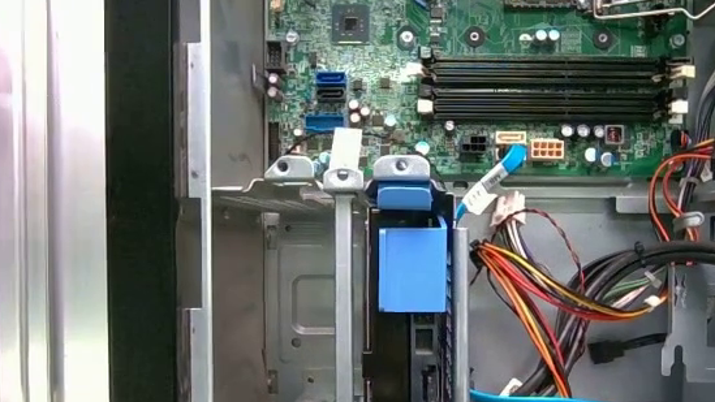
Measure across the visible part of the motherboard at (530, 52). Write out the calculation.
Actual size ≈ 24.1 cm
Edge pixels: (267, 52), (686, 52)
Apparent size = 686 − 267 = 419 px
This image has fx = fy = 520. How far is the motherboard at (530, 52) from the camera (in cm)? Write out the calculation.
Depth = focal length × actual size / apparent size = 520 × 24.1 / 419 = 29.9 cm
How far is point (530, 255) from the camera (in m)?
0.28
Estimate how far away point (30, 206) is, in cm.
31.3
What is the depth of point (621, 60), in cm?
28.8
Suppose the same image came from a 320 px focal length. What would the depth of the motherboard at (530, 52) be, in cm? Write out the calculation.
Depth = focal length × actual size / apparent size = 320 × 24.1 / 419 = 18.4 cm
